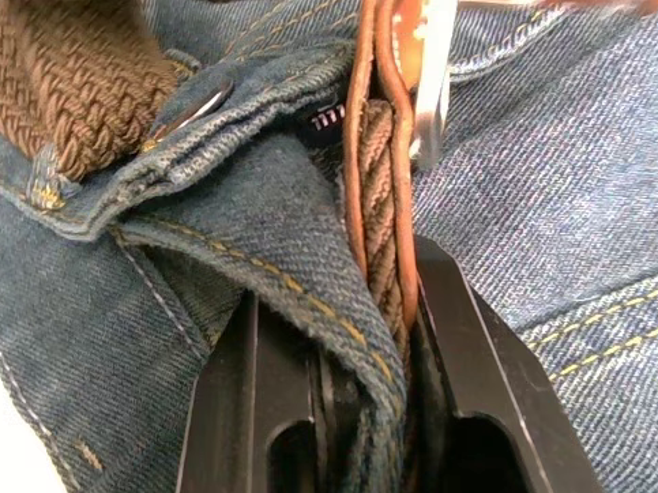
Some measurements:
How far does the camera sit from the spot at pixel x=44, y=403, in inches? Reply in plain English. The spot at pixel x=44, y=403 sits 4 inches from the camera.
Work out how far the spot at pixel x=72, y=172 is from the camera's viewpoint. [inches] Reply in plain English. The scene depth at the spot at pixel x=72, y=172 is 4 inches.
What's the camera's distance to the belt at x=379, y=209, in inches? Reply in plain English. In camera coordinates, the belt at x=379, y=209 has a depth of 3 inches.
please estimate depth for the buckle at x=433, y=32
[inches] Reply in plain English. The distance from the camera to the buckle at x=433, y=32 is 3 inches.
Give me the range from the camera to the spot at pixel x=49, y=432. [inches] Reply in plain English. The distance from the camera to the spot at pixel x=49, y=432 is 4 inches.
Please estimate how far the belt at x=379, y=209 lies from the buckle at x=433, y=32. [inches] Reply in plain English. Going straight from the belt at x=379, y=209 to the buckle at x=433, y=32 covers 1 inch.
